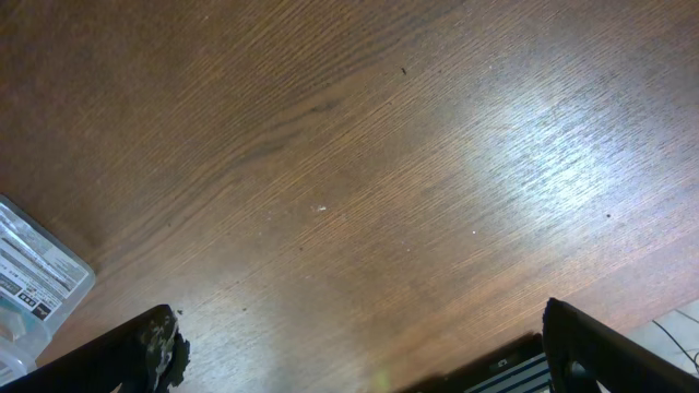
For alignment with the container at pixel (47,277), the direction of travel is left.
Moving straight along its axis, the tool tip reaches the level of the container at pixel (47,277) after 143 millimeters.
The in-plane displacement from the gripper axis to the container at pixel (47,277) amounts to 228 millimeters left and 96 millimeters down.
